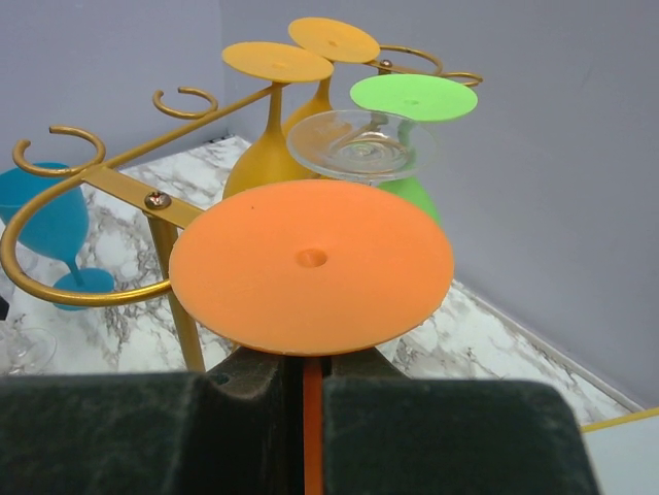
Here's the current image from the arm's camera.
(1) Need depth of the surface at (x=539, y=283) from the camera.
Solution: I'd estimate 53.8cm.
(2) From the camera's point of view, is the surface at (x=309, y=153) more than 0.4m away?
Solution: No.
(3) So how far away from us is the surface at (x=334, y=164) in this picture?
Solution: That's 17.3cm.
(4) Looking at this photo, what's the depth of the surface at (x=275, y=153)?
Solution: 31.1cm or so.
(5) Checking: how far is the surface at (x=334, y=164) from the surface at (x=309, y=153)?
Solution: That's roughly 1.4cm.
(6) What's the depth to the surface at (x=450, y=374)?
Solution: Approximately 49.9cm.
